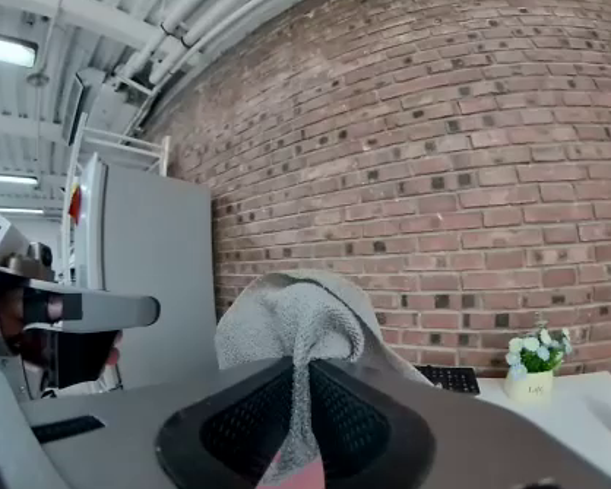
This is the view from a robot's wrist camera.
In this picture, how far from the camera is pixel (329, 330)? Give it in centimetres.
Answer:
10.8
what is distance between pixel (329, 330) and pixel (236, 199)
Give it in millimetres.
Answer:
1015
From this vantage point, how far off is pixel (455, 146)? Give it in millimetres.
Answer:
560
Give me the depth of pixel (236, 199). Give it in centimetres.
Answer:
102.4
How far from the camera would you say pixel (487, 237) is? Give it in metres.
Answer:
0.520
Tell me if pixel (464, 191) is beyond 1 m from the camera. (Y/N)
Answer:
N
